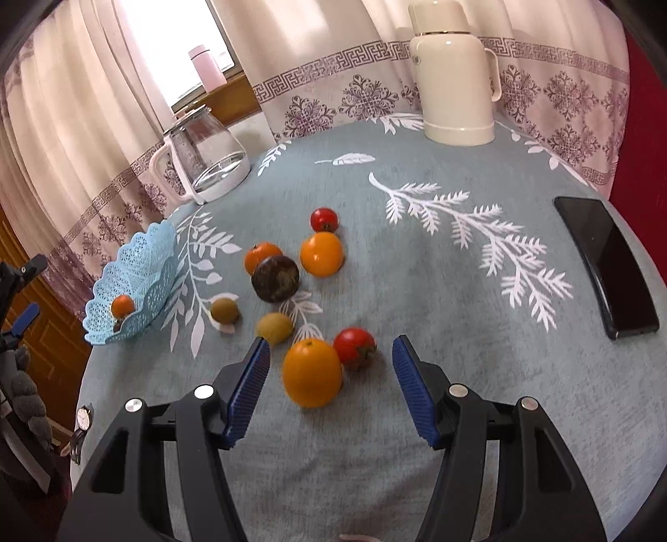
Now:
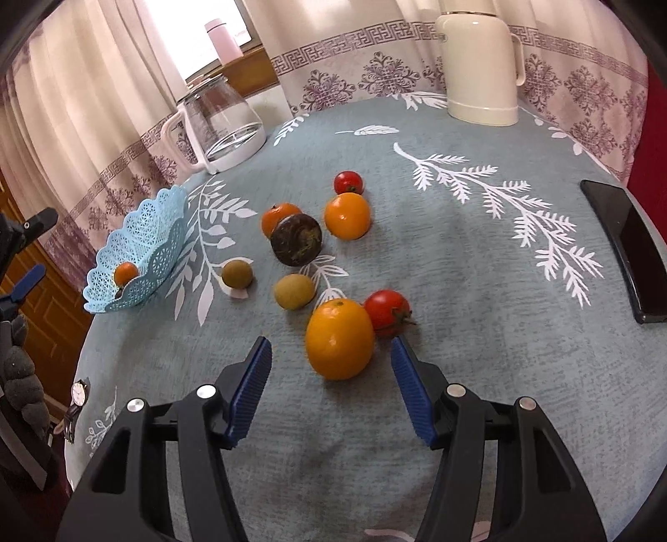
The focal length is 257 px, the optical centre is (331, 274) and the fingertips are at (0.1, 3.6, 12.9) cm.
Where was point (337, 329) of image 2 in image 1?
[307, 366]
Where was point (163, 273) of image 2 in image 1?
[157, 307]
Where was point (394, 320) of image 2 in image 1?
[359, 355]
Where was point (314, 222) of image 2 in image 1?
[291, 262]
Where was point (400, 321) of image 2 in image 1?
[364, 356]
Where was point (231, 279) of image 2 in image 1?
[219, 316]
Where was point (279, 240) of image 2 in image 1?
[259, 282]
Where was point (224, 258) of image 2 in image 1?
[213, 294]
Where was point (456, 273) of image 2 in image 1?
[421, 307]
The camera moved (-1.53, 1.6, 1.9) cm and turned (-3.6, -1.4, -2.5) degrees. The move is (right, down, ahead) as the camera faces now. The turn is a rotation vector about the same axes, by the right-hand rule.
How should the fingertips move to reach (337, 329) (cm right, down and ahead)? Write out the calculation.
Match in image 1: (307, 366)
Lens distortion: small
With the camera's turn undone = (307, 366) rotated by (3.6, 1.4, 2.5) degrees = (310, 347)
Disparity in x = 310 - 337 = -27 px
Pixels from centre = 310 - 331 = -21 px
Depth = (focal length × move right - pixels from centre × move ahead) / disparity = (257 × (-1.53) - (-21) × 1.9) / (-27) = (-393.21 - (-39.9)) / (-27) = -353.31 / (-27) = 13.1 cm
Right of the camera = (x - centre x) × depth / focal length = (337 - 331) × 13.1 / 257 = 0.3 cm
Down from the camera = (y - centre y) × depth / focal length = (329 - 274) × 13.1 / 257 = 2.8 cm
From the fingertips = (right, down, depth) - fingertips = (0.3, 2.8, 13.1) - (0.1, 3.6, 12.9) = (0.2, -0.8, 0.2) cm
Between the fingers? yes
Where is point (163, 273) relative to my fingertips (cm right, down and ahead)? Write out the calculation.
Match in image 1: (157, 307)
Lens distortion: too large to triangulate
Depth ≈ 24.9 cm
Right of the camera ≈ -19.2 cm
Down from the camera ≈ -0.2 cm
From the fingertips = (right, down, depth) - fingertips = (-19.2, -0.2, 24.9) - (0.1, 3.6, 12.9) = (-19.3, -3.8, 12.0) cm
Between the fingers? no
